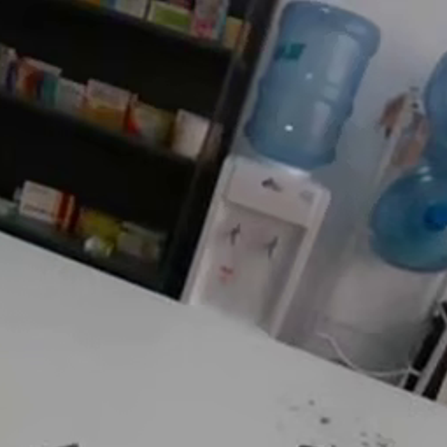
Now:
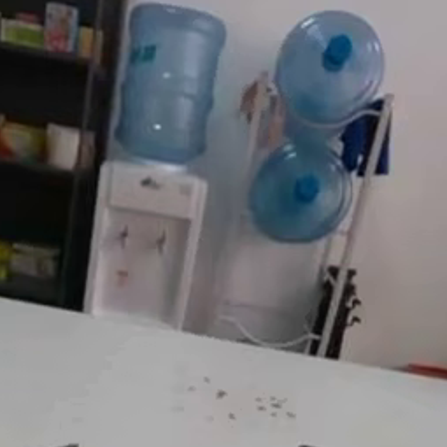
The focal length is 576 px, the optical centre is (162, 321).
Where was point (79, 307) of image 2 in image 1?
[177, 296]
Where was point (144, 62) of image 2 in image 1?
[288, 60]
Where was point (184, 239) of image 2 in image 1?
[296, 247]
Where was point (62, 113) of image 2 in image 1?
[195, 101]
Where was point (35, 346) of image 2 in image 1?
[139, 331]
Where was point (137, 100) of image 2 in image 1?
[274, 98]
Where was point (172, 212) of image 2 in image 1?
[289, 218]
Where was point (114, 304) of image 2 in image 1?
[213, 299]
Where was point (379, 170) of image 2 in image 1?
out of view
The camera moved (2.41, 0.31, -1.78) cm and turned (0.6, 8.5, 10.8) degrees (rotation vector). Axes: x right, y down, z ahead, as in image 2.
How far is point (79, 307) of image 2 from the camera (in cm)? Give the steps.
Match in image 1: (177, 296)
Lens distortion: small
Corrected for the turn = (177, 296) rotated by (-0.6, -8.5, -10.8) degrees = (87, 308)
Shift in x = 87 − 79 = 8 px, too small to triangulate
Depth ≈ 185.4 cm
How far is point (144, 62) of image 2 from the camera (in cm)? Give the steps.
Match in image 1: (288, 60)
Lens distortion: small
Corrected for the turn = (288, 60) rotated by (-0.6, -8.5, -10.8) degrees = (152, 60)
Shift in x = 152 − 144 = 8 px, too small to triangulate
Depth ≈ 152.1 cm
